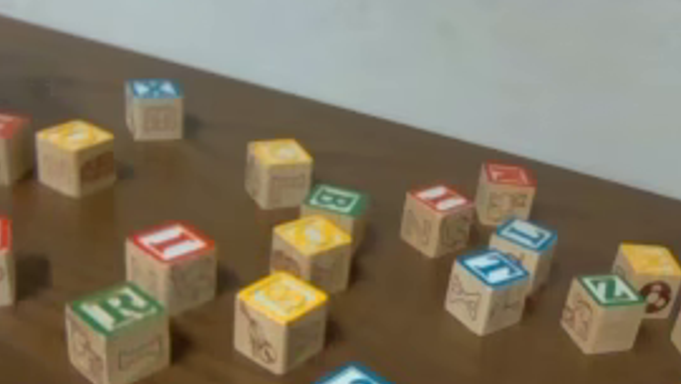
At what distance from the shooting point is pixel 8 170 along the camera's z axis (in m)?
0.491

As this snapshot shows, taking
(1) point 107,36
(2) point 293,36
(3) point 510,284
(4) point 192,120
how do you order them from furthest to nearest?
(1) point 107,36 > (2) point 293,36 > (4) point 192,120 > (3) point 510,284

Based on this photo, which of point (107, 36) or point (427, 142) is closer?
point (427, 142)

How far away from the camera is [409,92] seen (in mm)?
634

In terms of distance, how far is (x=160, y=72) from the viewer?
26.72 inches

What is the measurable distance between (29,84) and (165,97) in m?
0.126

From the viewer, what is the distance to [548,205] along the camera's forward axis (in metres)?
0.548

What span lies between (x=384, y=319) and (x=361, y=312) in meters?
0.012

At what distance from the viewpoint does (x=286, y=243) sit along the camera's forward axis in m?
0.418

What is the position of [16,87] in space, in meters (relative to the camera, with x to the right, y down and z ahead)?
(-0.218, -0.070, 0.620)

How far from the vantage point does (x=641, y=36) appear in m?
0.549

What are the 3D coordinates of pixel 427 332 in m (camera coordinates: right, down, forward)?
(0.044, 0.071, 0.409)

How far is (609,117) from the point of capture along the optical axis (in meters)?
0.579

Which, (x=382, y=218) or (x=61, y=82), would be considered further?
(x=61, y=82)

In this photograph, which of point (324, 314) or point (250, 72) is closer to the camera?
point (324, 314)

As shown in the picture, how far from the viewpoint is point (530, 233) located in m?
0.447

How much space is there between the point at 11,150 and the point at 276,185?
0.142m

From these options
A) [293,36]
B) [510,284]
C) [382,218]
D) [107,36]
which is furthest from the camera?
[107,36]

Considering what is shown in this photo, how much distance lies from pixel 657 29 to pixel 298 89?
27.8 cm

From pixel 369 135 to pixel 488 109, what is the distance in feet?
0.297

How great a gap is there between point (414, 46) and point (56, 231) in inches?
11.28

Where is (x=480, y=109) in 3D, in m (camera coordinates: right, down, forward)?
(0.107, -0.061, 0.616)

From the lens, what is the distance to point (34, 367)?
0.364 metres
